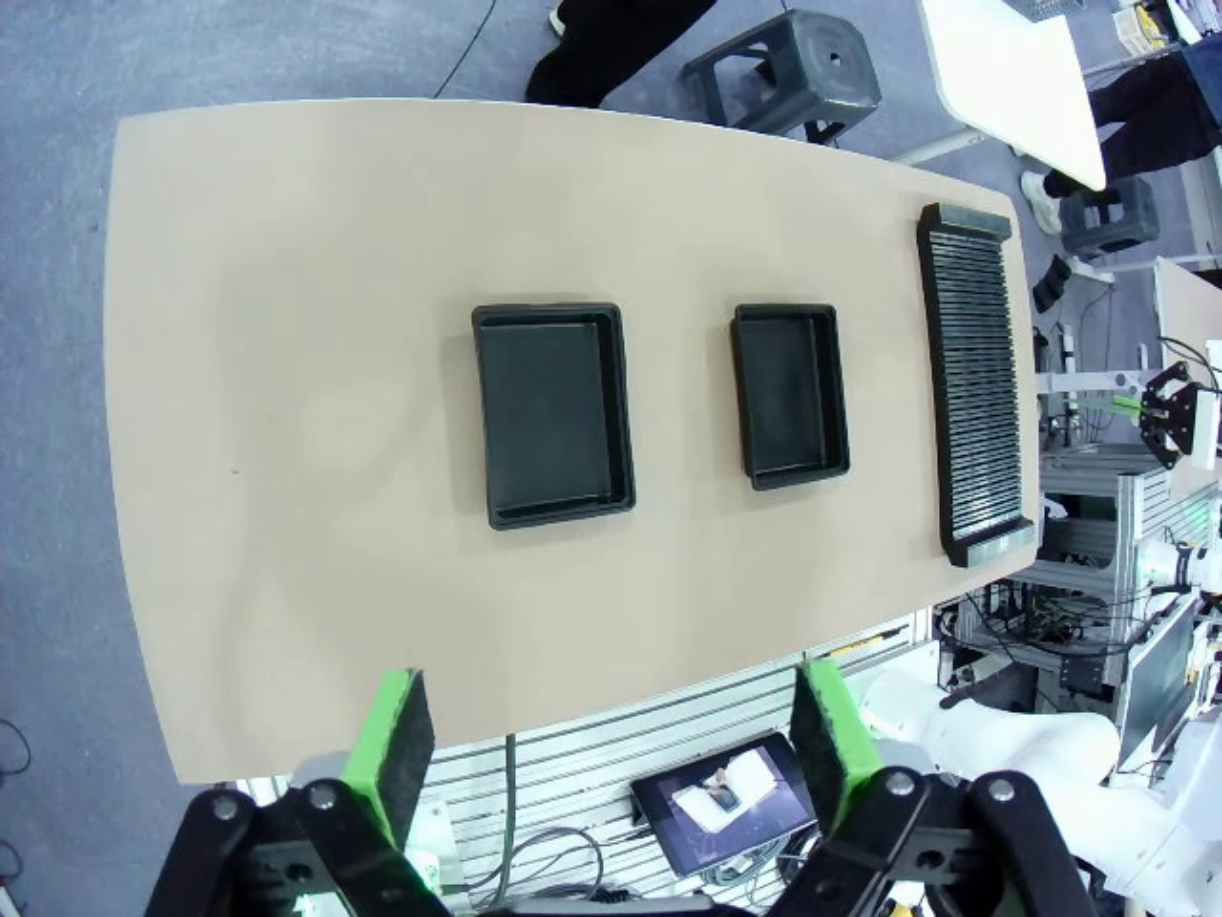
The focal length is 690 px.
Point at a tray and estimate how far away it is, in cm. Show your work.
Position in the image: (554, 392)
Endpoints: (545, 307), (562, 520)
Apparent size = √((562 − 545)² + (520 − 307)²) = 214 px
Physical size ≈ 18.8 cm
Depth = focal length × physical size ÷ apparent size = 690 × 18.8 ÷ 214 = 60.6 cm
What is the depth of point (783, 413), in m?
0.735
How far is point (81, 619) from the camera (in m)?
1.119
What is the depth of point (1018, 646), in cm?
188.0
